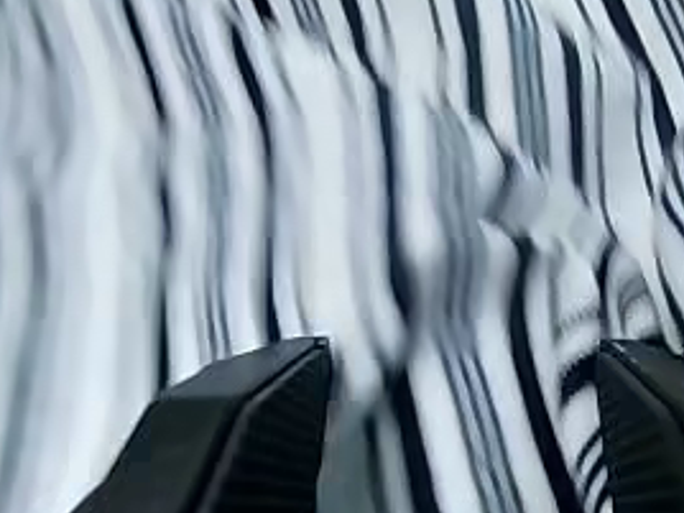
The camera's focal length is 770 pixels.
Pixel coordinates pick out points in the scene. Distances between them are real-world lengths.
need distance the spot at column 44, row 401 to the spot at column 297, row 294
39 millimetres
Depth reading at the spot at column 445, row 266?
110 millimetres
In this image, is the spot at column 34, row 353 over 80 millimetres away from the camera?
Yes
please estimate depth for the spot at column 213, row 458
70 millimetres
